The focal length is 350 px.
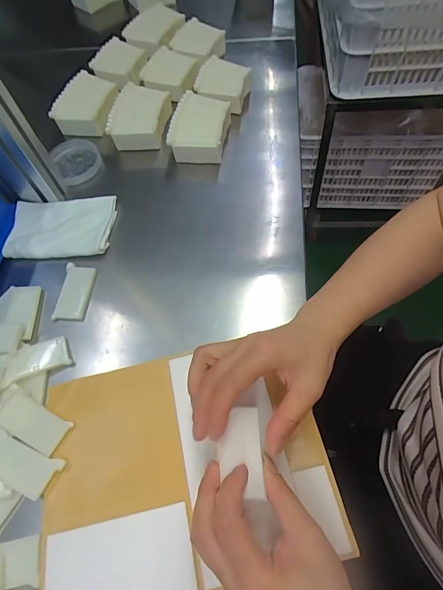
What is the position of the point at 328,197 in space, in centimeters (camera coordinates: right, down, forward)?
(36.4, -33.2, 119.1)

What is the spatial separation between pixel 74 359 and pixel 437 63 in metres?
0.889

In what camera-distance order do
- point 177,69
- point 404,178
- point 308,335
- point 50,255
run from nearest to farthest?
point 308,335, point 50,255, point 177,69, point 404,178

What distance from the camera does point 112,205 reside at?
50.7 cm

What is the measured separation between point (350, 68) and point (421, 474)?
2.594ft

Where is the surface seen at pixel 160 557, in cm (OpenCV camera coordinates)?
(-5.5, 23.6, 31.4)

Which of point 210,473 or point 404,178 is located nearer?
point 210,473

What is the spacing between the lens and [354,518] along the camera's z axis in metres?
0.514

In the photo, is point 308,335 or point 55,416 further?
point 55,416

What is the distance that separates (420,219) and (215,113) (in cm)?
34.3

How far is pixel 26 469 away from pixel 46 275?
241mm

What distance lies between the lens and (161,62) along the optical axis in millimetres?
674

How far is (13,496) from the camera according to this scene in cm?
33.9

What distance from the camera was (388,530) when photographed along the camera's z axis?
50.0cm

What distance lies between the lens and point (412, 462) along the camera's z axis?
0.342 metres

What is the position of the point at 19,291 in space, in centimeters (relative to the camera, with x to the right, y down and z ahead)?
(-26.0, -0.5, 45.0)

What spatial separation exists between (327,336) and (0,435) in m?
0.344

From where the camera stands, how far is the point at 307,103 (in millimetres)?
1042

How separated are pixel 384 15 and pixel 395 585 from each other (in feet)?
3.055

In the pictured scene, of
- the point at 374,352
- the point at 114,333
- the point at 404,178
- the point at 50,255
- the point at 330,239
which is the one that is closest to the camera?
the point at 114,333

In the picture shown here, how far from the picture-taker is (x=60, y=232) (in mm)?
485

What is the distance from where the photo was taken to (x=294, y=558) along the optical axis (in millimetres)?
243
